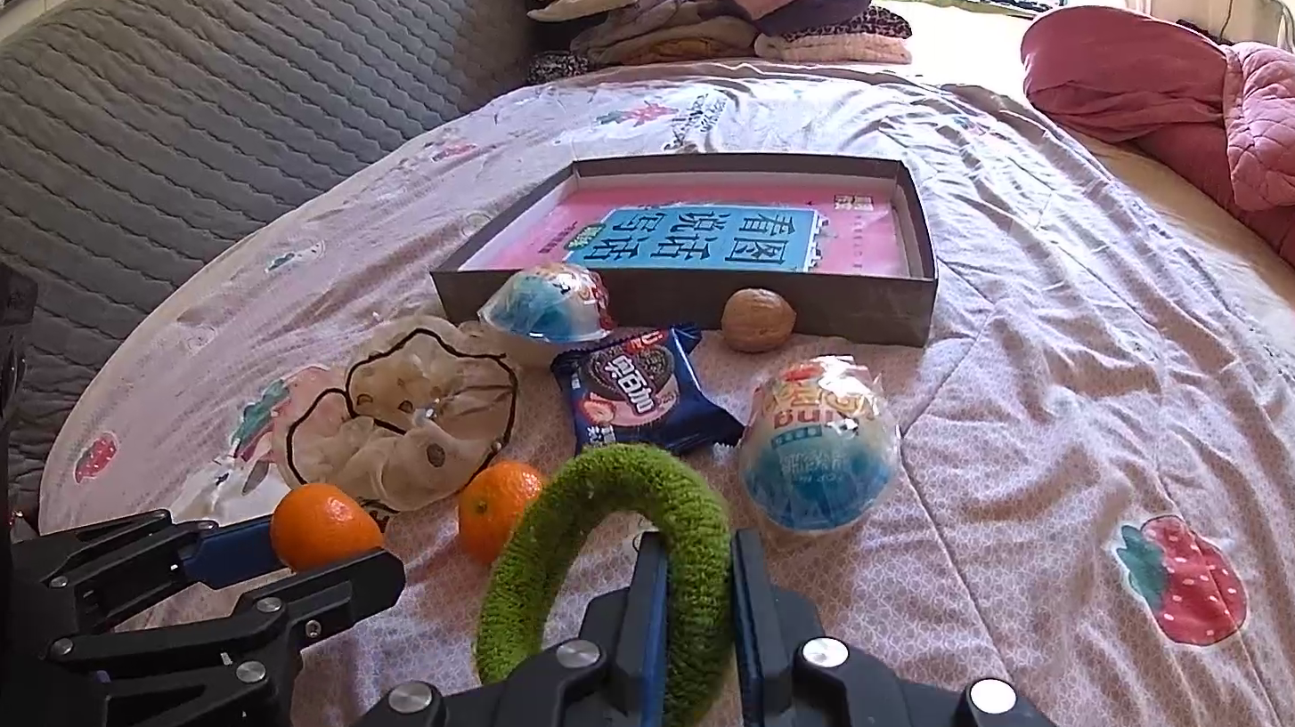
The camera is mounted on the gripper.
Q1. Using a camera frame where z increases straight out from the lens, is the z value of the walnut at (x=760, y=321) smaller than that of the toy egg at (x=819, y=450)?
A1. No

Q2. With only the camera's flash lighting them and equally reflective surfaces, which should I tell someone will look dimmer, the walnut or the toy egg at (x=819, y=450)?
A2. The walnut

